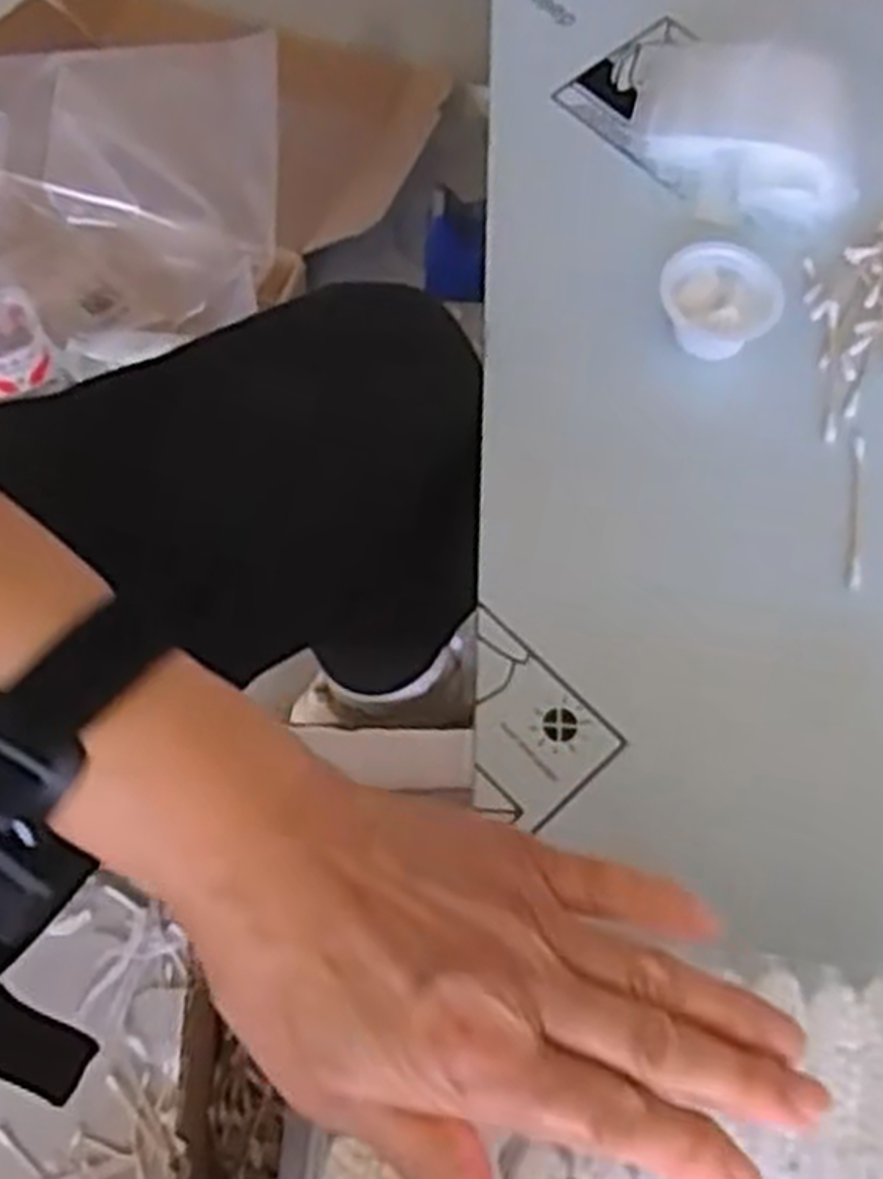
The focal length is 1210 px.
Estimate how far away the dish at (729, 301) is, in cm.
55.2
